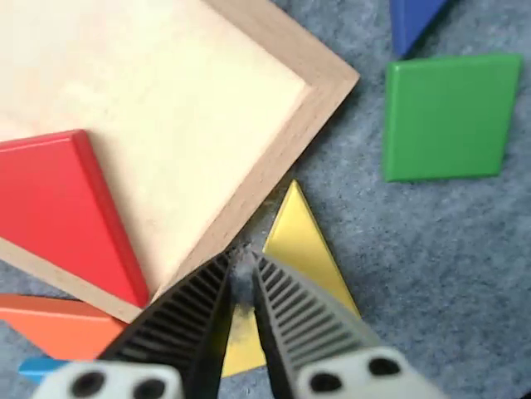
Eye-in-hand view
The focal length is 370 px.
is the green square @ <448, 116> thinner than 2 inches across
Reply YES or NO.
Answer:
YES
Between the red triangle @ <67, 209> and the blue triangle @ <415, 17>, which is further from where the shot was taken?
Answer:
The red triangle
Which is further into the scene, the yellow triangle @ <299, 241> or the square wooden tray @ <315, 92>?
Answer:
The yellow triangle
